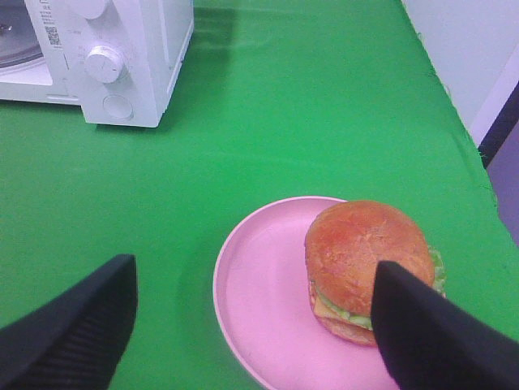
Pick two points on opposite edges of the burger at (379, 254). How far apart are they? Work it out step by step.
Physical span ≈ 11.1 cm
Edge pixels: (311, 306), (418, 226)
Span in the image = √((418 − 311)² + (306 − 226)²) = 134 px
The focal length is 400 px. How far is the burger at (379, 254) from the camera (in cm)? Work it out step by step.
Distance from the camera = focal length × physical span / span in the image = 400 × 11.1 / 134 = 33.1 cm
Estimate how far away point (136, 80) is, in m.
0.478
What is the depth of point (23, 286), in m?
0.380
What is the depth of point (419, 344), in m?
0.093
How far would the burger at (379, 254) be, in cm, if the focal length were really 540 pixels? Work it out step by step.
Distance from the camera = focal length × physical span / span in the image = 540 × 11.1 / 134 = 44.7 cm
